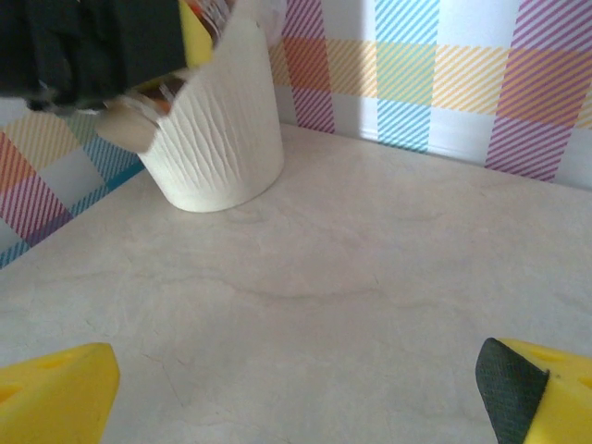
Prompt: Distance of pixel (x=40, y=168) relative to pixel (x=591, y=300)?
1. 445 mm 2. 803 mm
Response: 2

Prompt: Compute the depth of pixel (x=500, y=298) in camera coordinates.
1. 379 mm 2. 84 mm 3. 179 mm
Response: 1

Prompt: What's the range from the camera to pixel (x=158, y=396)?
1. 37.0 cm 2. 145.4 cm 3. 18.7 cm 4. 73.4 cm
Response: 1

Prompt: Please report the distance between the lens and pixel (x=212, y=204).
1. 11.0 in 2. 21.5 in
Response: 2

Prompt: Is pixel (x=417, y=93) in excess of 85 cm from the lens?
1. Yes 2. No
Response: 2

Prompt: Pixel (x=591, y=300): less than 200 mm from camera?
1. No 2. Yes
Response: 1

